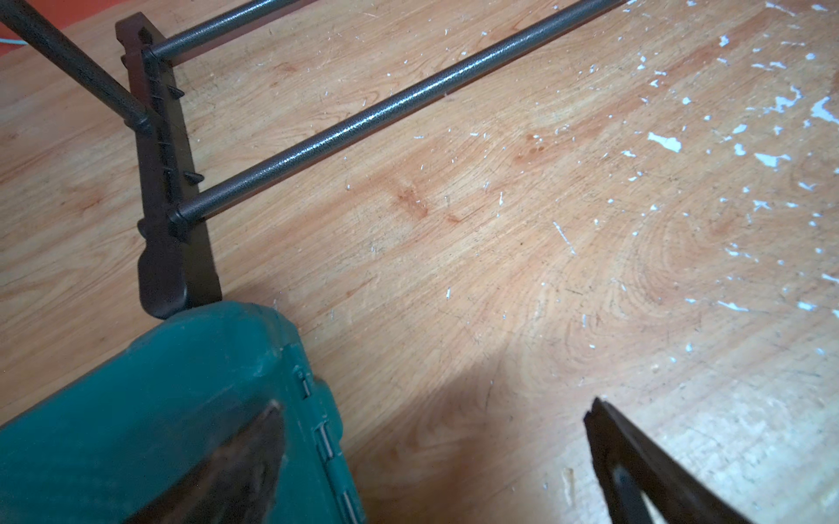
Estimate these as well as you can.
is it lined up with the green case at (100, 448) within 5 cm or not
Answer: No.
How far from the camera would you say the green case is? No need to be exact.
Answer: 11 cm.
